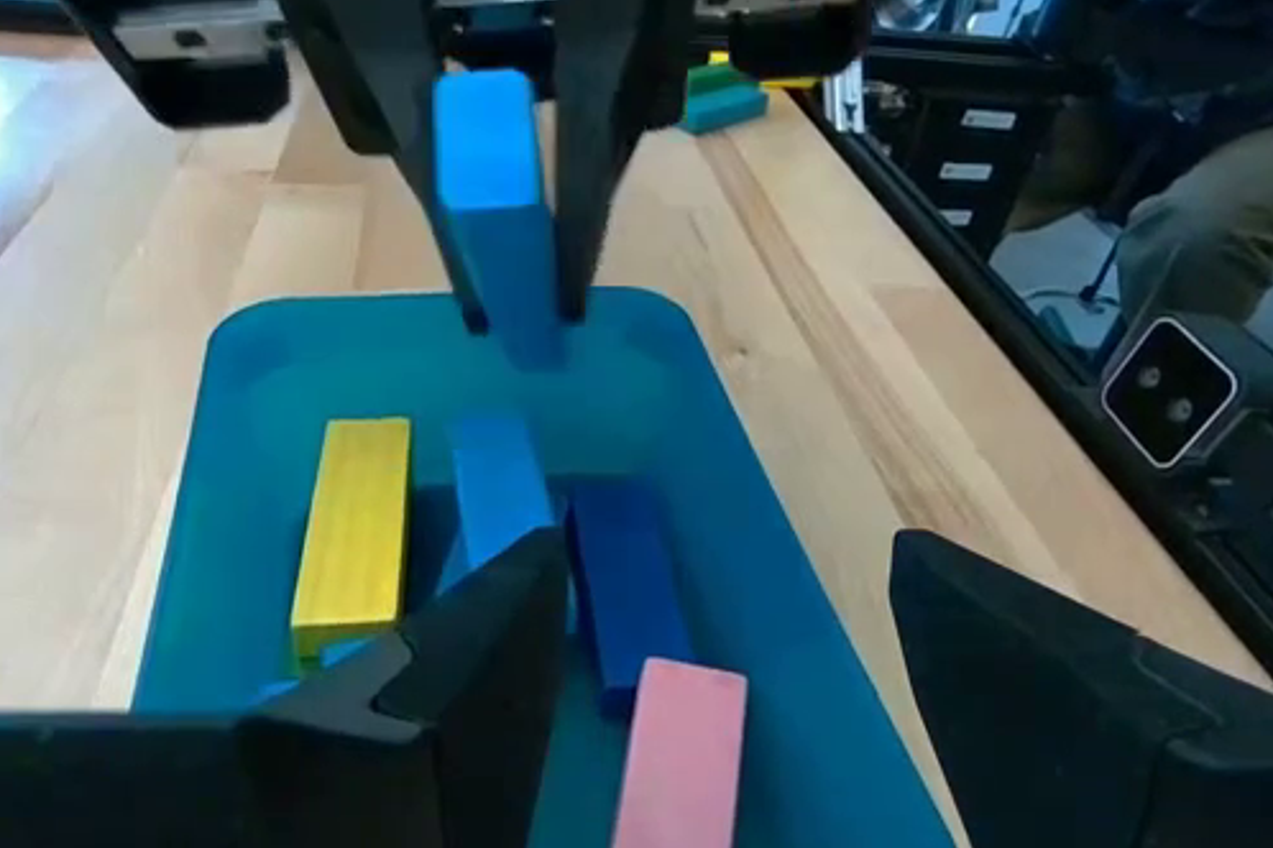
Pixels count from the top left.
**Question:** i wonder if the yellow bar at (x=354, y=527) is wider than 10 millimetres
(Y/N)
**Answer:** Y.

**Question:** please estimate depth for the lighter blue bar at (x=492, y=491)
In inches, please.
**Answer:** Roughly 8.3 inches.

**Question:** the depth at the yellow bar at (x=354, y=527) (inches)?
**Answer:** Roughly 7.8 inches.

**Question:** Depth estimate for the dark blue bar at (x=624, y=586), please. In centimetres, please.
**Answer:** Roughly 22.5 centimetres.

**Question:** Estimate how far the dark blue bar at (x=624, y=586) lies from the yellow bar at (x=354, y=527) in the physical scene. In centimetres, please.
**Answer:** Roughly 7.3 centimetres.

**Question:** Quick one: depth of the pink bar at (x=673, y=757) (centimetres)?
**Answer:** Roughly 17.3 centimetres.

